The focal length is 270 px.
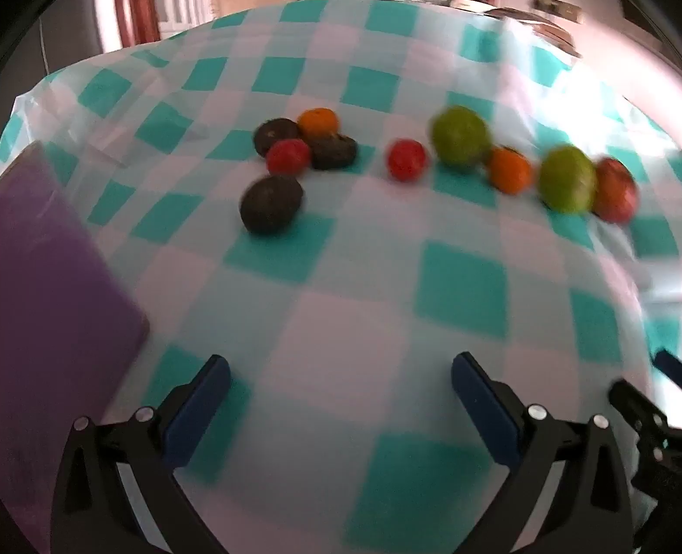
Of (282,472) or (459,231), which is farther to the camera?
(459,231)

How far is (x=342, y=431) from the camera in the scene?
10.4 cm

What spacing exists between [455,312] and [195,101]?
37.5 cm

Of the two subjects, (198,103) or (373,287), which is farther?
(198,103)

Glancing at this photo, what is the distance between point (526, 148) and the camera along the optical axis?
0.216 metres

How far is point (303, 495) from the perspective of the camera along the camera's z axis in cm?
8.6

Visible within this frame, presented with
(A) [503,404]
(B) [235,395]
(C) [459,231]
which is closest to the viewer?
(A) [503,404]

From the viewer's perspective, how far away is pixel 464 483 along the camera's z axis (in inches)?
3.32

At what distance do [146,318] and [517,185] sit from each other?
0.965 feet

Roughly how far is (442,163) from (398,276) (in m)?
0.147

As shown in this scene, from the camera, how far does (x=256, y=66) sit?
0.242m

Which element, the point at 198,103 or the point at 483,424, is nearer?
the point at 483,424

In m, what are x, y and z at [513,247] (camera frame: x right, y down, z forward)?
(0.125, -0.022, 0.166)

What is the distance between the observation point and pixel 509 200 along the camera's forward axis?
0.199 metres

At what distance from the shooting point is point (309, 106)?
25.3 centimetres

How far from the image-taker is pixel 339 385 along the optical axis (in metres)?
0.117

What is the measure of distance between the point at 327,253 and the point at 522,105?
27.5cm

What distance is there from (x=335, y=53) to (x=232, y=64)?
13.6cm

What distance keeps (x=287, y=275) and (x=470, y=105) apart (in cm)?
25.9

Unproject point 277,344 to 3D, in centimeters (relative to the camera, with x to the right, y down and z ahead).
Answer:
(-3.2, 3.4, 12.9)

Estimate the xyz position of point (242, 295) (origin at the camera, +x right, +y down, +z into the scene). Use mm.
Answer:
(-56, 10, 146)

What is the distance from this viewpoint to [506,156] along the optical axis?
0.174 meters

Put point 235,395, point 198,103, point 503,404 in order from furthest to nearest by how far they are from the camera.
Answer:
point 198,103 > point 235,395 > point 503,404
